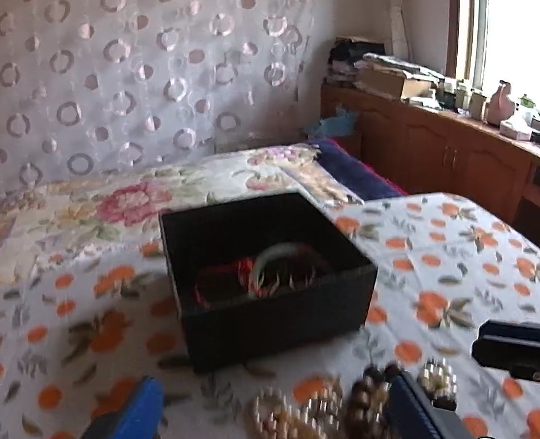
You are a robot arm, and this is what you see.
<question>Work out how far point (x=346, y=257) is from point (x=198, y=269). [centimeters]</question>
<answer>roughly 12.9 cm</answer>
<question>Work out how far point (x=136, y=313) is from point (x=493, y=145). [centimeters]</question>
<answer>roughly 143.0 cm</answer>
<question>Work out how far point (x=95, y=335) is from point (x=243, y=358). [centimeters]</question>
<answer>roughly 12.1 cm</answer>
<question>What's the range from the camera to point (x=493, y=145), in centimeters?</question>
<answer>roughly 117.3 cm</answer>
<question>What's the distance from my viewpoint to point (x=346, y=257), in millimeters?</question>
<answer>roughly 240 mm</answer>
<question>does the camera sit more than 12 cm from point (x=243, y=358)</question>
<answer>yes</answer>
